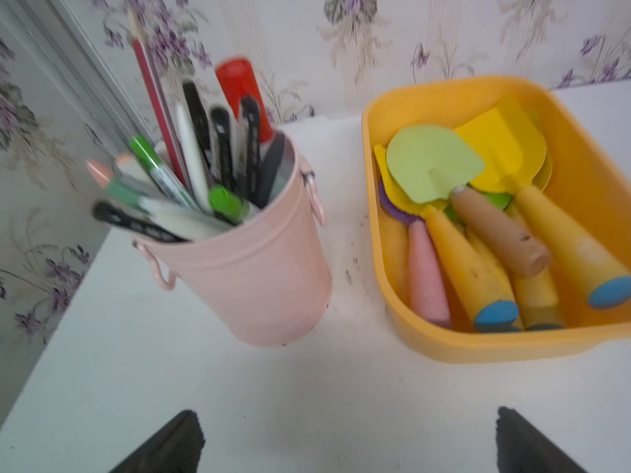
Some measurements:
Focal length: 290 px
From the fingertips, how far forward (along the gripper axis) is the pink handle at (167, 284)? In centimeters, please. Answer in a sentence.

The approach-axis offset between the TCP and the pink handle at (167, 284) is 8.8 cm.

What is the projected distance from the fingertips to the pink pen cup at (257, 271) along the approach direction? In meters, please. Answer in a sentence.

The remaining forward travel before the fingers are even with the pink pen cup at (257, 271) is 0.075 m.

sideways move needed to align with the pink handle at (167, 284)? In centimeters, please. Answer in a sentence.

Compared with the fingertips, the pink handle at (167, 284) sits off to the side by 11.1 cm left.

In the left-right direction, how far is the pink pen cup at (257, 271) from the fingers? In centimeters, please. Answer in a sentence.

The TCP must translate sideways to align with the pink pen cup at (257, 271), by 5.1 cm left.

